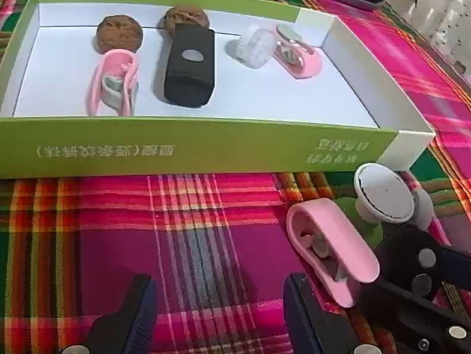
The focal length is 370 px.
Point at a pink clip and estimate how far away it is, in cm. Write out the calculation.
Position in the image: (321, 231)
Edges: (310, 265), (356, 230)
Size in the image = sqrt((356 - 310)**2 + (265 - 230)**2) = 58 px
True size ~ 2.5 cm
Distance = focal length * true size / size in the image = 370 * 2.5 / 58 = 15.9 cm
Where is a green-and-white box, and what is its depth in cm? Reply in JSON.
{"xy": [248, 133], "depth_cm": 16.1}
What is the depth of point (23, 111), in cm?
17.3
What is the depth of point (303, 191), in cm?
18.8
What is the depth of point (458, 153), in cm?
26.3
